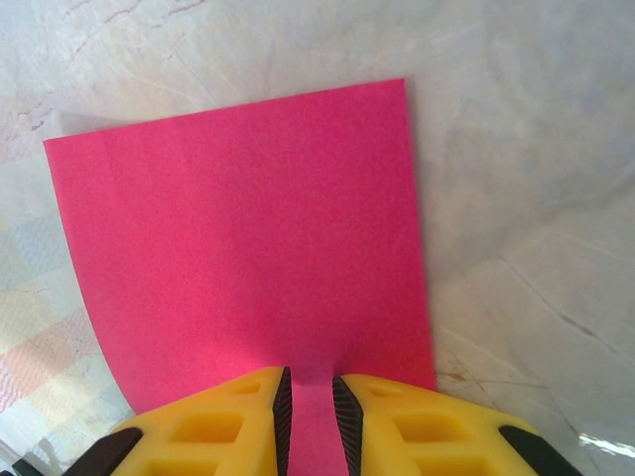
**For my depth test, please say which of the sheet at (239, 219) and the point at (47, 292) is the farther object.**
The point at (47, 292)

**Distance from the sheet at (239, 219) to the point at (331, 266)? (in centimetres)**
2.2 centimetres

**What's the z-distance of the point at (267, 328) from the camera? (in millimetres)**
92 millimetres

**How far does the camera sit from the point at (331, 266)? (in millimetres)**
74 millimetres

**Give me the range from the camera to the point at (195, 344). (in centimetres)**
11.2 centimetres

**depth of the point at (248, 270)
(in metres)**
0.087 metres

